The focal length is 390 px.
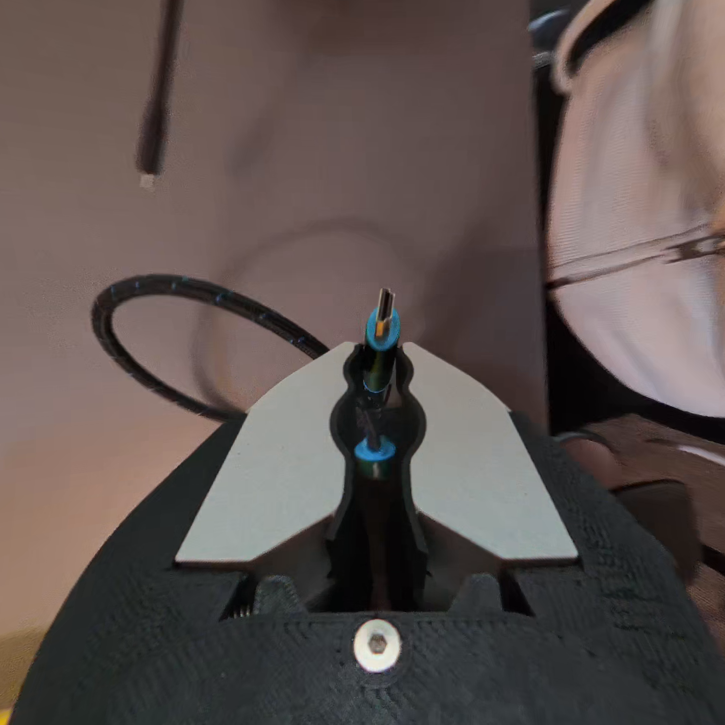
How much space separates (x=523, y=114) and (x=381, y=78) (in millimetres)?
85

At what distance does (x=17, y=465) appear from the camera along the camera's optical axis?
0.234m

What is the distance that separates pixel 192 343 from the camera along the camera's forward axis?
0.769ft

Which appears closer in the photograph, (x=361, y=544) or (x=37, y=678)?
(x=37, y=678)

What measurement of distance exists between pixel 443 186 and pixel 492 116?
5.0cm

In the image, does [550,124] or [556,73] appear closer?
[556,73]

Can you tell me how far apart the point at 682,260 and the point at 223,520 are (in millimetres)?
249

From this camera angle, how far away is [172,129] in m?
0.231

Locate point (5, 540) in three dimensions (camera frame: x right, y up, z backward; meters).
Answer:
(-0.207, -0.104, -0.234)

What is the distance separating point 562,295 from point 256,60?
22.6 centimetres

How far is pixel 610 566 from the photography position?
5.9cm

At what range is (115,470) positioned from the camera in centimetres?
23.5

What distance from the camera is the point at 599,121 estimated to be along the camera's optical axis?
222 millimetres

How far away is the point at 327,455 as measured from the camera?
0.271ft

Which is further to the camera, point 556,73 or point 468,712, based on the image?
point 556,73

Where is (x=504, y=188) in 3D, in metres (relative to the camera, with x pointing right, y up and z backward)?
(0.085, 0.103, -0.233)

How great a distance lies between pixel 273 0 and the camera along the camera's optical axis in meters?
0.228

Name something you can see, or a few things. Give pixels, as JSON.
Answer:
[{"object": "HDMI cable plug", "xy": [383, 324]}, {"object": "braided cable", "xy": [157, 288]}]
